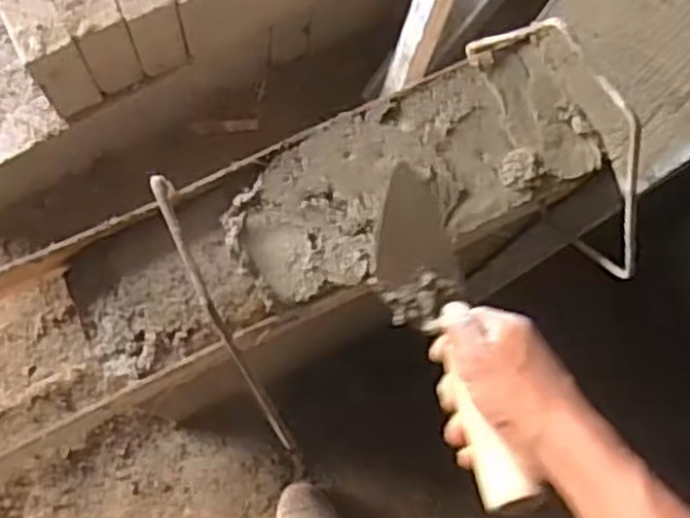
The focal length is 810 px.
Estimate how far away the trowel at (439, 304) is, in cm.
62.1
